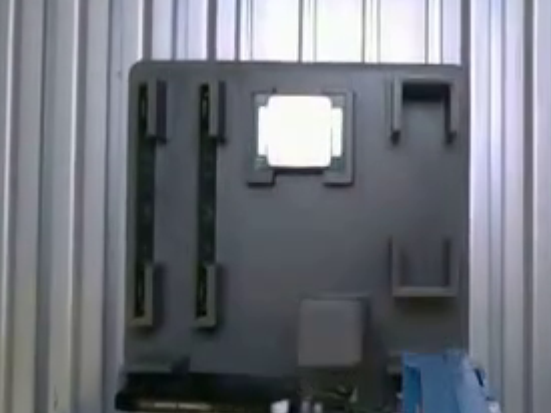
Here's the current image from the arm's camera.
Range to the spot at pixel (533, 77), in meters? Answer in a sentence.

That's 0.474 metres.

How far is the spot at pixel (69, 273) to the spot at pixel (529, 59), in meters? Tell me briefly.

Approximately 0.311 metres.

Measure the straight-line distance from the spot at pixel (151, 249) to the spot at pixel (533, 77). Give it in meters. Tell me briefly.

Straight line: 0.255 metres.

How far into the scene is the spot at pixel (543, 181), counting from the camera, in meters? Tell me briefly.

0.467 metres or so.

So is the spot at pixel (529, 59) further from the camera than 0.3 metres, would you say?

yes

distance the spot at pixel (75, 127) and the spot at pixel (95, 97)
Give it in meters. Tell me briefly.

Around 0.022 metres, point to point.

